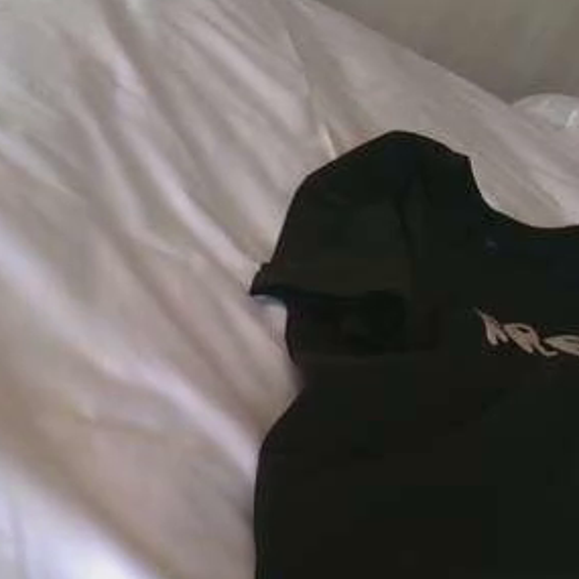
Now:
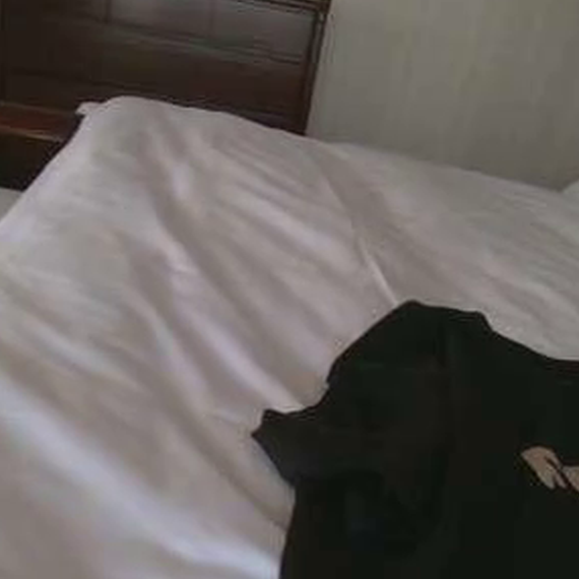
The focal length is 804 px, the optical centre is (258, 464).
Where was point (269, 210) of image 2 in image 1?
[225, 47]
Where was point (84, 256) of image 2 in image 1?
[24, 47]
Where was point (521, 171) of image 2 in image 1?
[471, 77]
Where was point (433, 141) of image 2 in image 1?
[393, 23]
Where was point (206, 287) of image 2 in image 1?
[152, 111]
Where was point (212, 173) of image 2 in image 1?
out of view
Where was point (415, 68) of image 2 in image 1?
out of view
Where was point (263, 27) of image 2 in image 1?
out of view
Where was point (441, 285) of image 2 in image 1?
hidden
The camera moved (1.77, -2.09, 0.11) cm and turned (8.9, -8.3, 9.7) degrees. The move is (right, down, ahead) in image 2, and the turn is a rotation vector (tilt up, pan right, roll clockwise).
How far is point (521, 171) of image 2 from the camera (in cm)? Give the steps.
In image 1: (471, 77)
Lens distortion: small
With the camera's turn undone = (471, 77) rotated by (-8.9, 8.3, -9.7) degrees = (525, 169)
Disparity in x = 525 - 521 = 4 px, too small to triangulate
Depth ≈ 355.7 cm
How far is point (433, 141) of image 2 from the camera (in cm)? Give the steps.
In image 1: (393, 23)
Lens distortion: small
With the camera's turn undone = (393, 23) rotated by (-8.9, 8.3, -9.7) degrees = (438, 139)
Disparity in x = 438 - 433 = 5 px, too small to triangulate
Depth ≈ 347.7 cm
